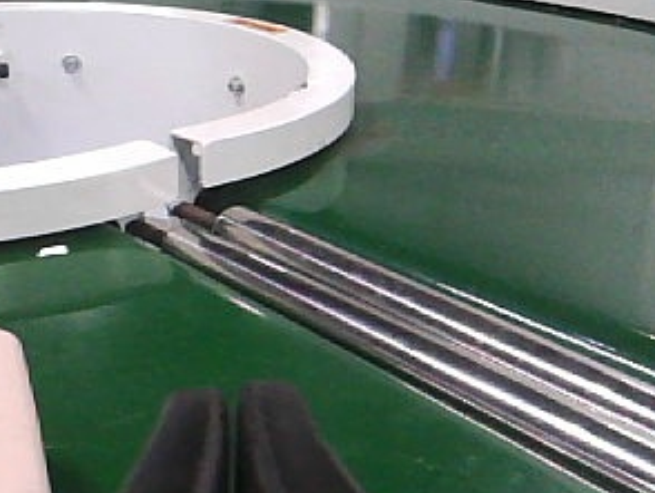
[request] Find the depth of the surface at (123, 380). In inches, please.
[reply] 19.7 inches
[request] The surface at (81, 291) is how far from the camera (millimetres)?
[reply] 583 millimetres
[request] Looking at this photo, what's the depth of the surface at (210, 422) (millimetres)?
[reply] 108 millimetres
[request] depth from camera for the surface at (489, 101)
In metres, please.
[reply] 0.989 metres
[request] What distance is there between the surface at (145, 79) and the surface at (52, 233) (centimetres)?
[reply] 50.7 centimetres
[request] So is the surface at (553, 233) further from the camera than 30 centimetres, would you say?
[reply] yes
